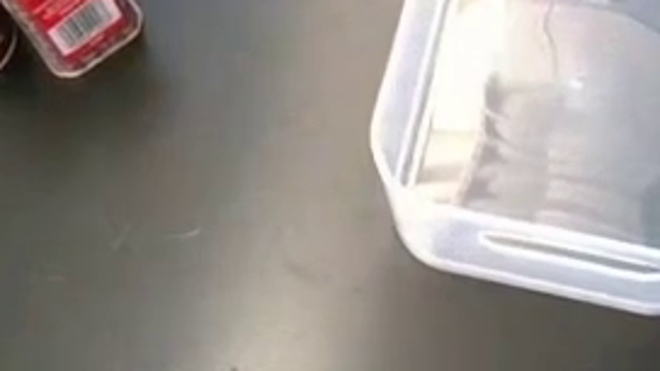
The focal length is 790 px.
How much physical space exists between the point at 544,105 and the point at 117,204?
18.6cm

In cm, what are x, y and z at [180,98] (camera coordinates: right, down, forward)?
(-6.7, -3.8, 35.5)

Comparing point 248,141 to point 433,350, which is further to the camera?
point 248,141

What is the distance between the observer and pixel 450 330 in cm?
30.4

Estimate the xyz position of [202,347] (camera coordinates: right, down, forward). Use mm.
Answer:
(-51, 65, 309)

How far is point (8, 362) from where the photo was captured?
312mm

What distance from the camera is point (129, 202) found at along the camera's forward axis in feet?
1.10

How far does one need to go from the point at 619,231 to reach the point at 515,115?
0.07 m

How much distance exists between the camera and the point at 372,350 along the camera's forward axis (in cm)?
30.3

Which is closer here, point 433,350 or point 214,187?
point 433,350

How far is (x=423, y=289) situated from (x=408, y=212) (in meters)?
0.07

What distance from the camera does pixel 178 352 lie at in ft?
1.01

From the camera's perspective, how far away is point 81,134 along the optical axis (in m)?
0.35

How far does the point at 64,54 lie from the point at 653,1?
256 millimetres

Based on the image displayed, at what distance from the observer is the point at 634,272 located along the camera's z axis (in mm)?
257

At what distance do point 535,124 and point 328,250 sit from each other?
0.10 meters

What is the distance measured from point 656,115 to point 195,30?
204 mm

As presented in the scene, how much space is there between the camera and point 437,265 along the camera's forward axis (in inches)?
12.28

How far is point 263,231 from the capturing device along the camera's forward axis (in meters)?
0.33

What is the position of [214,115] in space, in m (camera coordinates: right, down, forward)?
(-0.051, -0.030, 0.351)
